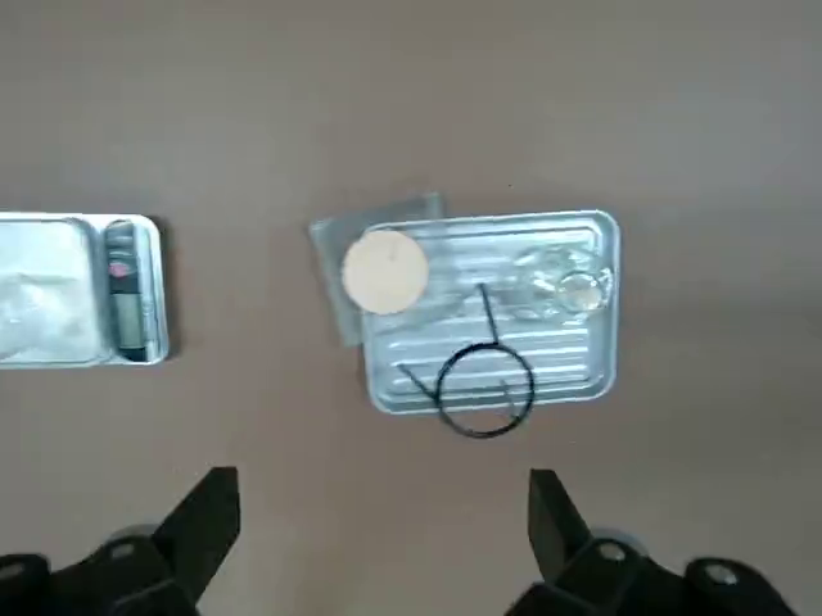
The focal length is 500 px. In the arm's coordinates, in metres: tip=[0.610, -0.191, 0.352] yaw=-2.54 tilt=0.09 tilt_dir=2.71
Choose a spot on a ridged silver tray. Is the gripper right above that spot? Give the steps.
Ridged silver tray: pixel (572, 356)
Going straight down, the gripper lands at: (394, 295)
Gap right in the picture ≈ 0.186 m
Gap up in the picture ≈ -0.068 m
Picture right, in the arm's axes = (cos(yaw), sin(yaw)) = (cos(-2.54), sin(-2.54)) = (-0.824, -0.566)
Picture up, in the arm's axes = (-sin(yaw), cos(yaw)) = (0.566, -0.824)
Move = gap right × picture right + gap up × picture up = 0.186 × (-0.824, -0.566) + (-0.068) × (0.566, -0.824) = (-0.192, -0.049) m
Goal = tip + move = (0.610, -0.191) + (-0.192, -0.049) = (0.418, -0.240) m
Length of the move = √((-0.192)² + (-0.049)²) = 0.198 m
Lined up (within 0.02 m)? 0.198 ≥ 0.02, so no
